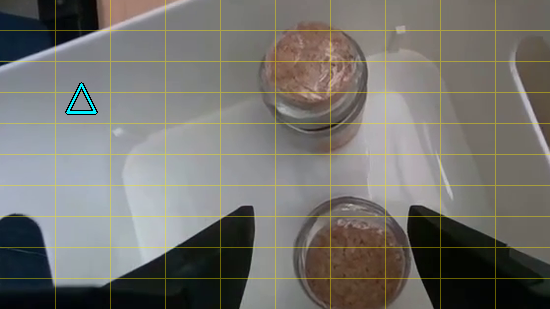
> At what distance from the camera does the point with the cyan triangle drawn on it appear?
About 4.8 inches
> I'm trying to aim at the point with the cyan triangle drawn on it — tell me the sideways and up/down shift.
Left 3.8 inches and up 1.5 inches
